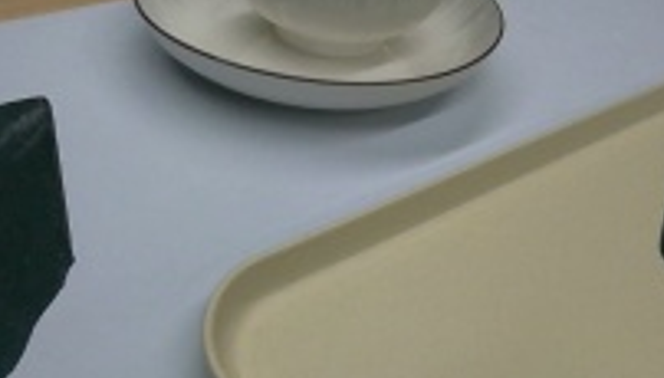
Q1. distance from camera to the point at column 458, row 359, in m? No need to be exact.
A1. 0.22

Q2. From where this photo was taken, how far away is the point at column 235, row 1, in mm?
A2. 386

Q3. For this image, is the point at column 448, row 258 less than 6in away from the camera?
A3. nope

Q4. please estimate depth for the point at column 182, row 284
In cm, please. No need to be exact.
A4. 23

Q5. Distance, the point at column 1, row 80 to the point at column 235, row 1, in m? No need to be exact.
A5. 0.13

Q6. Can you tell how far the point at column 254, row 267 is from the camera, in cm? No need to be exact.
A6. 22

